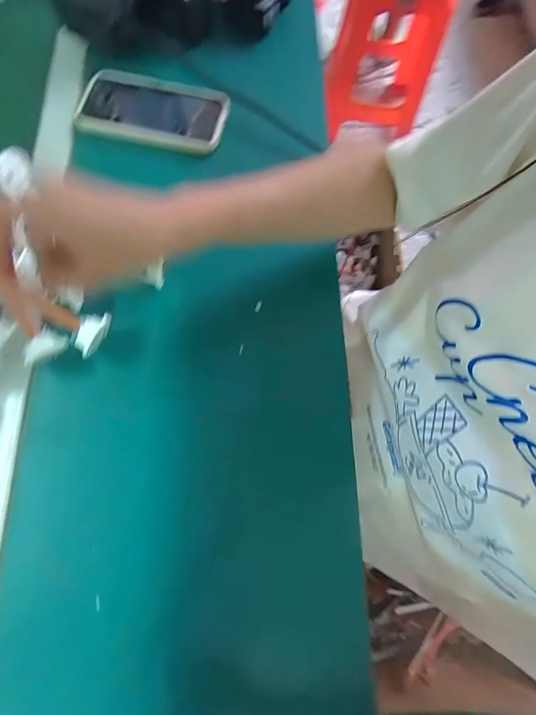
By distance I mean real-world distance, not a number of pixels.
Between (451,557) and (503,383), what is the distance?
18.2 cm

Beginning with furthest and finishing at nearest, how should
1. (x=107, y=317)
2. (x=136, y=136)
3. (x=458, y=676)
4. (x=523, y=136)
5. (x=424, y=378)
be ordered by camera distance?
(x=458, y=676), (x=136, y=136), (x=107, y=317), (x=424, y=378), (x=523, y=136)

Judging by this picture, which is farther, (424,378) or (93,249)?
(424,378)

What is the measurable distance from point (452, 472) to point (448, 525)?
0.182 feet

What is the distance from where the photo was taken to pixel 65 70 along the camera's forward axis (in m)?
0.446

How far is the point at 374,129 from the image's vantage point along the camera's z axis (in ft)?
4.303

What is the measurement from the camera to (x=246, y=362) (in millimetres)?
407

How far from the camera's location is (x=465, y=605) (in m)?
0.305

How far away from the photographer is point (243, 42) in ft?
1.628

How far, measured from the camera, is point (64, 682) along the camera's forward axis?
295 mm

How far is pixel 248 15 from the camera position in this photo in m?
0.443

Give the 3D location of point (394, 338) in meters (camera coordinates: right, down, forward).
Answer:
(0.109, -0.016, 0.302)

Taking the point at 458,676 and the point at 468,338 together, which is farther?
the point at 458,676

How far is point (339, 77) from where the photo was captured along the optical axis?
123.7cm

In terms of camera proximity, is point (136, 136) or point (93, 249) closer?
point (93, 249)

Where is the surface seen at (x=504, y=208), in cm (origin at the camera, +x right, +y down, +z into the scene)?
(14.7, -9.3, 21.8)

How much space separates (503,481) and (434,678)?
28.29 inches

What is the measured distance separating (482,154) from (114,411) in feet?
1.251

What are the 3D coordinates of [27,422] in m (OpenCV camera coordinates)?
(-0.225, 0.061, 0.327)

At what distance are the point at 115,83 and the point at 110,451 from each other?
1.377ft

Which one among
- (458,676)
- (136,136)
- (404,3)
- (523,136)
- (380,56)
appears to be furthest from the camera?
(380,56)

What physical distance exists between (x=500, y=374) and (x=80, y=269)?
0.266 metres

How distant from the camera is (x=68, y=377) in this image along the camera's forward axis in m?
0.338
